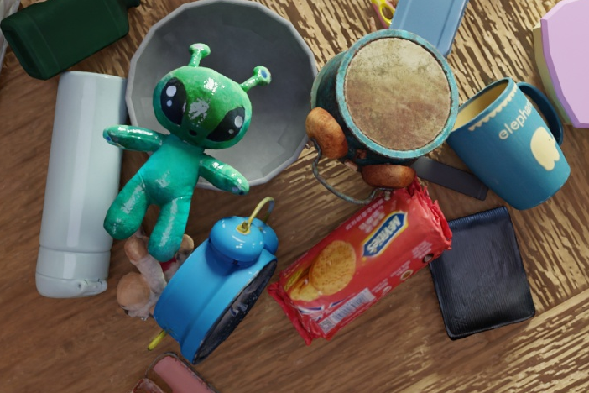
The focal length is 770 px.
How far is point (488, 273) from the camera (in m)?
0.721
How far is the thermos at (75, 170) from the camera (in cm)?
71.0
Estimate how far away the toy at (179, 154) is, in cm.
66.7
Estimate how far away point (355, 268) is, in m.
0.661
